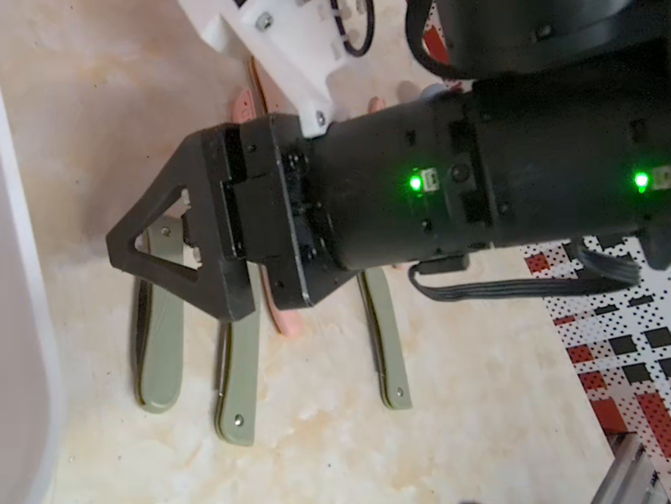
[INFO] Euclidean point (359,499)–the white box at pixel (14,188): 10.3 in
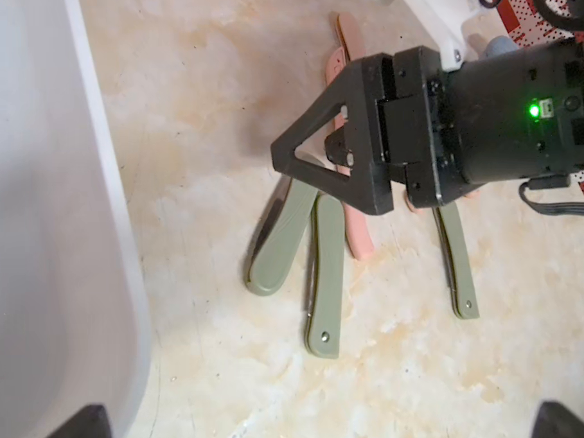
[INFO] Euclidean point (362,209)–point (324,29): 8.2 in
